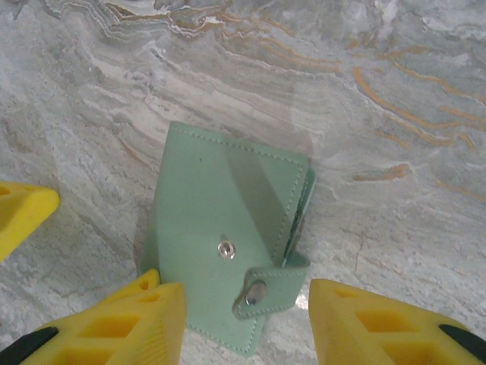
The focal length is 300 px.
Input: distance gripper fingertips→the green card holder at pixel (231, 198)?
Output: approx. 55 millimeters
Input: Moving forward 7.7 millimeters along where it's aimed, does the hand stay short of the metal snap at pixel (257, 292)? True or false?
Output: true
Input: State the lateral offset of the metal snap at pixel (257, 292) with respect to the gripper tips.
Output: right: 4 millimeters
